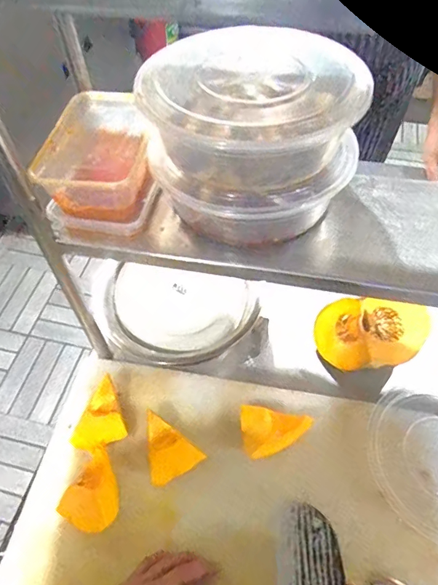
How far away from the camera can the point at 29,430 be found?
1.55m

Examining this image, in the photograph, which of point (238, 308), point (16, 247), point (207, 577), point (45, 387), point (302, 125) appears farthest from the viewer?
point (16, 247)

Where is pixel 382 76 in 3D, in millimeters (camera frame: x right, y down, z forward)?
(440, -582, 1212)

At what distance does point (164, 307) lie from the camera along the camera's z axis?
77.0cm

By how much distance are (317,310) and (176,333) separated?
247mm

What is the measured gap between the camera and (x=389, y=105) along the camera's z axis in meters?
1.28

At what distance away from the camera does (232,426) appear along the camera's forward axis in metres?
0.72

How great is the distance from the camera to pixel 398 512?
64.0cm

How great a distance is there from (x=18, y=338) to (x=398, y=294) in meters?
1.60

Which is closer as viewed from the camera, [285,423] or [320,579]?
[320,579]

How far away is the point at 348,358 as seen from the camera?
0.74m

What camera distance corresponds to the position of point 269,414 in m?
0.68

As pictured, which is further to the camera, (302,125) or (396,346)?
(396,346)

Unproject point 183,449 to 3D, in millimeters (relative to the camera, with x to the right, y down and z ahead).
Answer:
(-52, 230, 662)

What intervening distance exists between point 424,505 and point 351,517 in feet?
0.34

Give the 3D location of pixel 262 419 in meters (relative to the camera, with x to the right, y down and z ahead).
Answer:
(0.065, 0.190, 0.675)

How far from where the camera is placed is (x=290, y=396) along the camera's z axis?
0.74m

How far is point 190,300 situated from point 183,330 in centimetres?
5.2

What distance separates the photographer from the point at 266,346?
0.80 m

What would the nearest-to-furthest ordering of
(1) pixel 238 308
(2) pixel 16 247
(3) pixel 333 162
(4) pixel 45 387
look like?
(3) pixel 333 162, (1) pixel 238 308, (4) pixel 45 387, (2) pixel 16 247

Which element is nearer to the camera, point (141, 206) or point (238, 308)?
point (141, 206)

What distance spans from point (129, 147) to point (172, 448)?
421mm

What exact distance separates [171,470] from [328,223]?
0.41 meters
